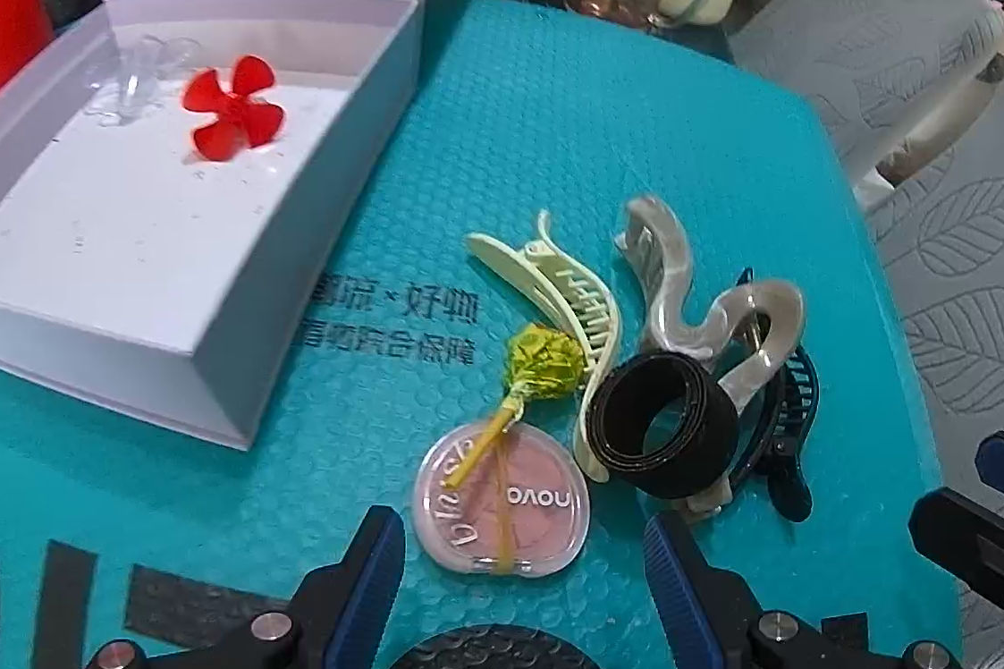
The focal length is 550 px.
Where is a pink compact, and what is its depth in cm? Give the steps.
Pixel: (518, 515)
Endpoints: (413, 492), (588, 504)
Size in the image = √((588 - 413)² + (504 - 492)²) = 175 px
Physical size ≈ 5.4 cm
Distance = focal length × physical size / size in the image = 550 × 5.4 / 175 = 17.0 cm
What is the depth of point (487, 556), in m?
0.155
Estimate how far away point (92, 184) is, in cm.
20.6
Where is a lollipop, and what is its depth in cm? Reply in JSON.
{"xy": [544, 358], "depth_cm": 17.7}
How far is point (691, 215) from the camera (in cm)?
25.5
